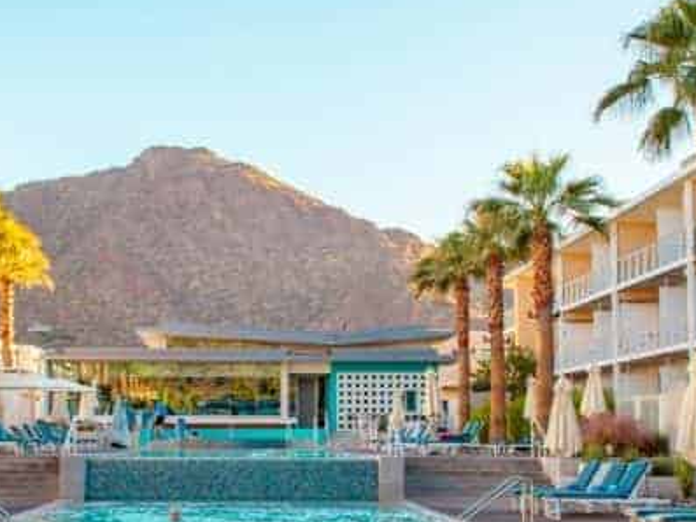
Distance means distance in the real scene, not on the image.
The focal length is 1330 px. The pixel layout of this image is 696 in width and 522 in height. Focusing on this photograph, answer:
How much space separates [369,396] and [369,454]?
22.0m

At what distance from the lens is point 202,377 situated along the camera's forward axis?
54868 mm

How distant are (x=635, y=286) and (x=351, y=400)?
1404cm

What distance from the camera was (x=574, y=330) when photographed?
53037 mm

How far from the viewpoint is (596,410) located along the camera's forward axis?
28779 mm

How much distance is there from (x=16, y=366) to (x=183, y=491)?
24.0 meters

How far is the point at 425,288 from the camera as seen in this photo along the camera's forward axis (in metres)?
45.7

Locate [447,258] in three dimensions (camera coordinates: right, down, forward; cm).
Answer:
(307, -5, 4215)

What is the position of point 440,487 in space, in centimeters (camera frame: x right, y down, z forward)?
(186, 459, 2685)

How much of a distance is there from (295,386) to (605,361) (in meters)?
13.9

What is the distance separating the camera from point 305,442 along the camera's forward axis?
47.4 metres

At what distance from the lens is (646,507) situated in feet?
59.2

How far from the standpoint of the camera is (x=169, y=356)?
52406 mm

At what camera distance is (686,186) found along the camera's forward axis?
38.9 m

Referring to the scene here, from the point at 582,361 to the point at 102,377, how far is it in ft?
63.4

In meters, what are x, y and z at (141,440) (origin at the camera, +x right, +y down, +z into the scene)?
(-6.37, 5.54, 40.30)

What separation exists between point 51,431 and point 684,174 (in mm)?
18600

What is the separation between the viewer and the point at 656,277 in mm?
40435
